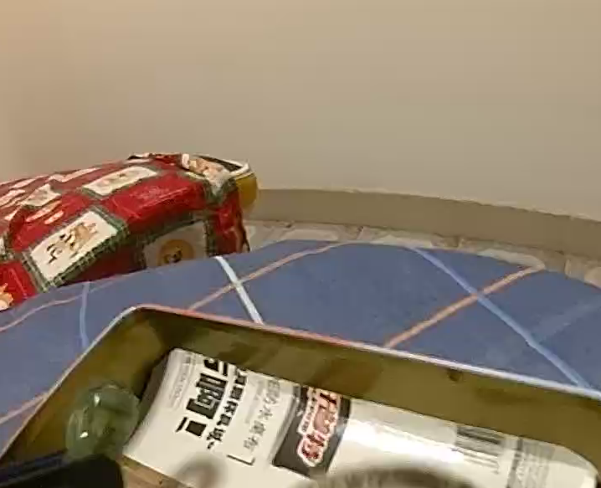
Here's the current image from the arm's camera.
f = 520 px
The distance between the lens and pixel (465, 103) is 116.9 cm.
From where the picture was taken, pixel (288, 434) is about 18.6 cm away.
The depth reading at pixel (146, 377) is 22.3 cm.
